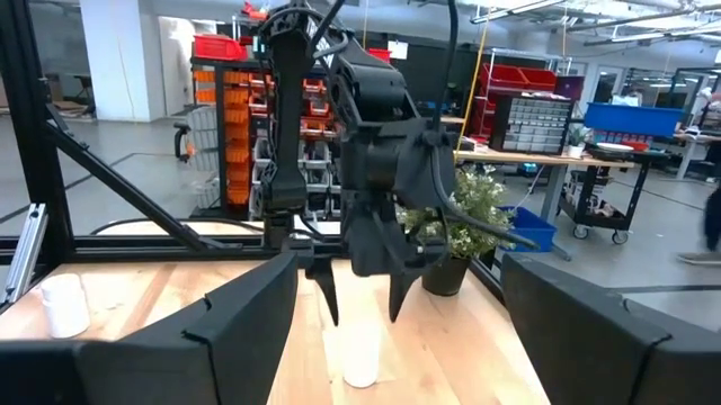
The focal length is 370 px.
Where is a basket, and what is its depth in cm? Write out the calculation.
Location: (216, 46)
Endpoints: (195, 47), (245, 47)
Apparent size = 245 - 195 = 50 px
Physical size ≈ 31.8 cm
Depth = focal length × physical size / apparent size = 370 × 31.8 / 50 = 235.3 cm
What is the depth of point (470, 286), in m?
0.63
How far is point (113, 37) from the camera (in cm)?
456.6
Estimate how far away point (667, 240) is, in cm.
315.9
